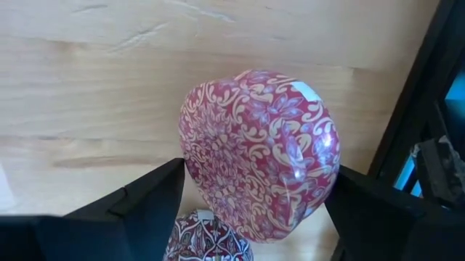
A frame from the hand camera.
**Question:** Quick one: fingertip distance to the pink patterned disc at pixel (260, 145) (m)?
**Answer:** 0.04

